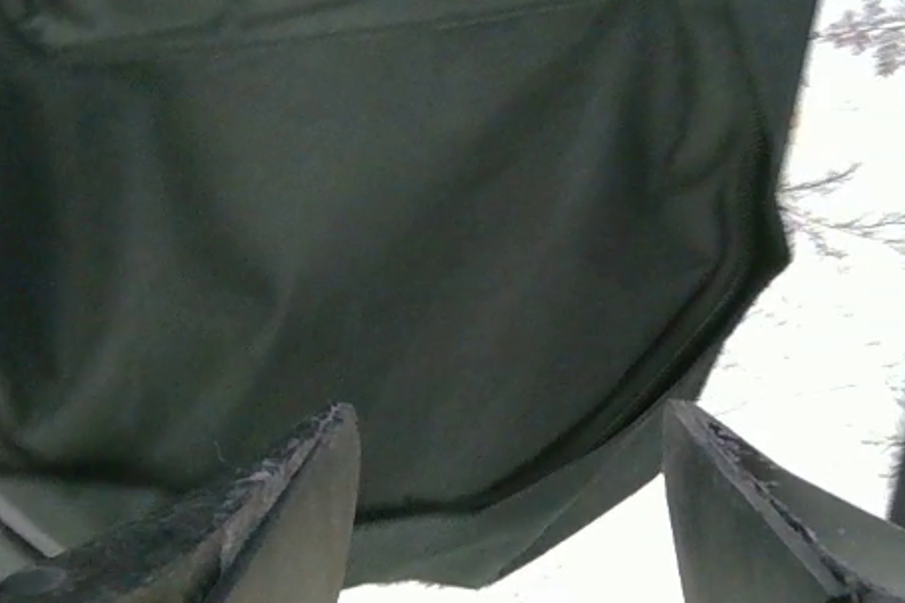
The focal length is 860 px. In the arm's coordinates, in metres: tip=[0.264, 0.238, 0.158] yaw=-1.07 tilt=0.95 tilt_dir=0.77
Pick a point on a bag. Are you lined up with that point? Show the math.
Bag: at (378, 70)
Spot straight below the gripper: (610, 392)
Error right in the picture ≈ -0.093 m
Error up in the picture ≈ 0.107 m
Picture right, in the arm's axes = (cos(yaw), sin(yaw)) = (cos(-1.07), sin(-1.07)) = (0.480, -0.877)
Picture up, in the arm's axes = (-sin(yaw), cos(yaw)) = (0.877, 0.480)
Move = error right * picture right + error up * picture up = -0.093 * (0.480, -0.877) + 0.107 * (0.877, 0.480) = (0.049, 0.133) m
Goal = tip + move = (0.264, 0.238) + (0.049, 0.133) = (0.313, 0.371) m
Length of the move = sqrt(0.049^2 + 0.133^2) = 0.142 m
Lined up (within 0.02 m)? 0.142 >= 0.02, so no
